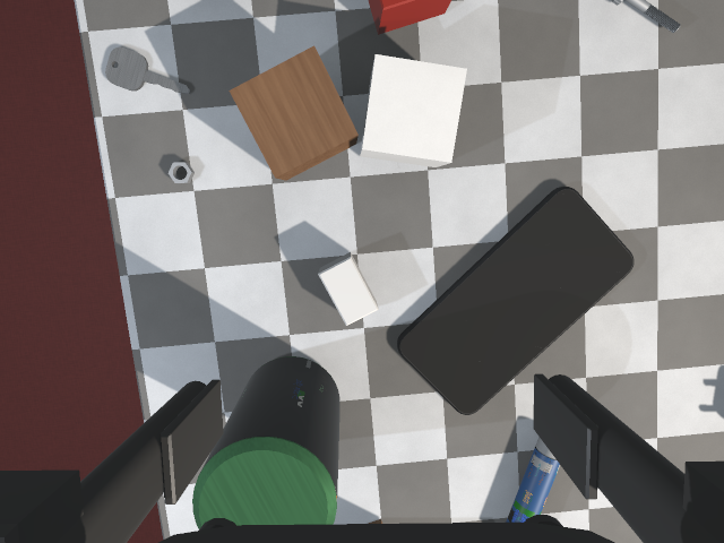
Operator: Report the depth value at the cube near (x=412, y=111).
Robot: 271 millimeters
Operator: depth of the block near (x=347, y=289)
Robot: 308 millimeters
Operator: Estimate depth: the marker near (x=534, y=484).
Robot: 343 millimeters
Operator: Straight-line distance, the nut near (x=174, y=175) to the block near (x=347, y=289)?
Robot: 131 millimeters
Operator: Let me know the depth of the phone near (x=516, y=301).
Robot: 332 millimeters
